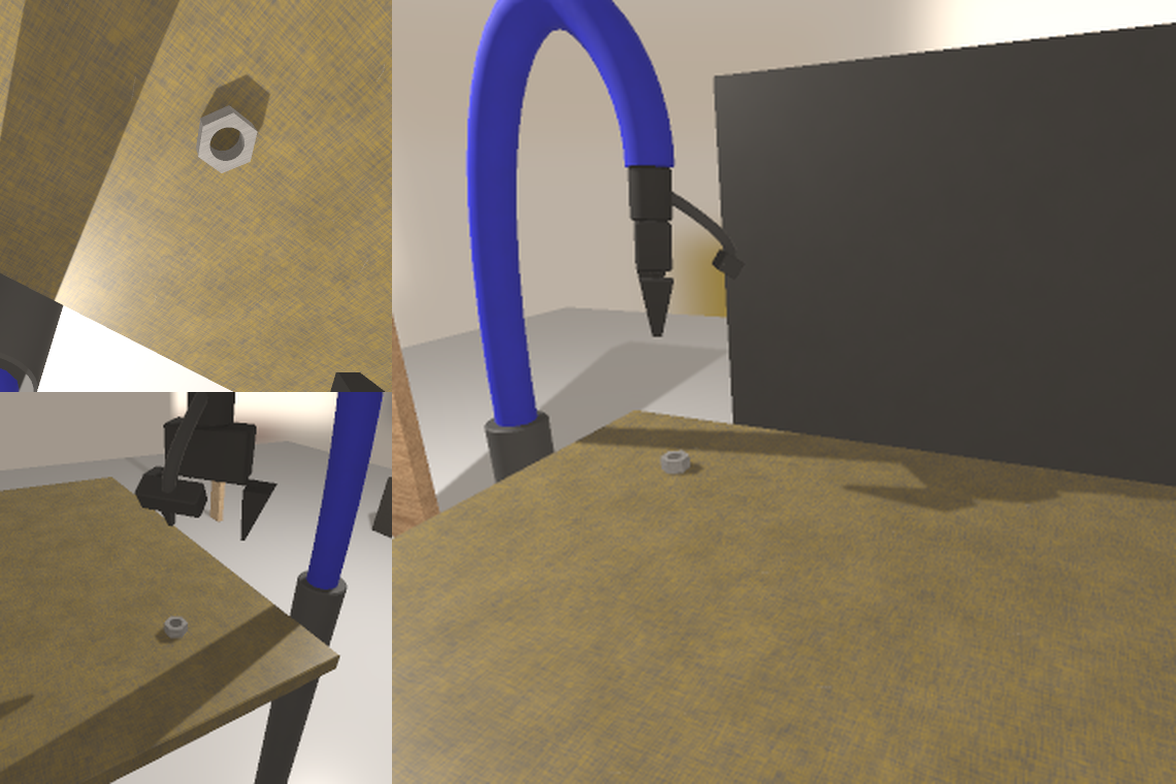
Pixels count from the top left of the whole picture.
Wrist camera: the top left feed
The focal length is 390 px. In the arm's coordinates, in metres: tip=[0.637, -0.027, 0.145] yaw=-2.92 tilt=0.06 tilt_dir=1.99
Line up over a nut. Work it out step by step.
Nut: at (235, 151)
Where the gripper would land: (157, 149)
Error right in the image ≈ 0.048 m
Error up in the image ≈ 0.000 m
Image right, in the arm's axes = (cos(yaw), sin(yaw)) = (cos(-2.92), sin(-2.92)) = (-0.976, -0.220)
Image up, in the arm's axes = (-sin(yaw), cos(yaw)) = (0.220, -0.976)
Move = error right · image right + error up · image up = 0.048 · (-0.976, -0.220) + 0.000 · (0.220, -0.976) = (-0.047, -0.011) m
Goal = tip + move = (0.637, -0.027) + (-0.047, -0.011) = (0.590, -0.038) m
Length of the move = √((-0.047)² + (-0.011)²) = 0.048 m
Lined up before the move (within 0.02 m)? 0.048 ≥ 0.02, so no
